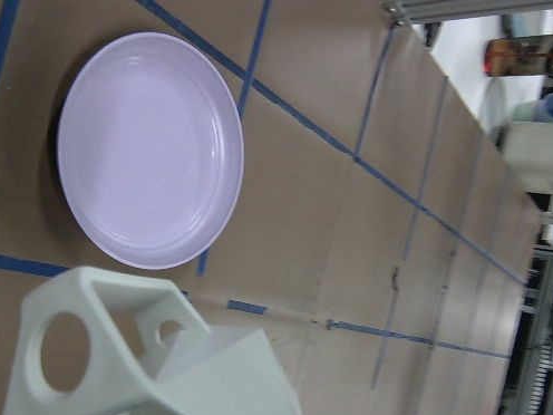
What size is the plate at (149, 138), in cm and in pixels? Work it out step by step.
Physical size ≈ 19.4 cm
Edges: (149, 32), (149, 268)
Apparent size = 268 - 32 = 236 px
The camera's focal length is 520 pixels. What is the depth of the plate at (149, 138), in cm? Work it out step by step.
Distance = focal length × physical size / apparent size = 520 × 19.4 / 236 = 42.7 cm
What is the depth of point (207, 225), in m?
0.51
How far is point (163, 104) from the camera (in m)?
0.46
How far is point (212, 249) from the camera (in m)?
0.54
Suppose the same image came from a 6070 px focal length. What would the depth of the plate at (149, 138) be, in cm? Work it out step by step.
Distance = focal length × physical size / apparent size = 6070 × 19.4 / 236 = 499.0 cm
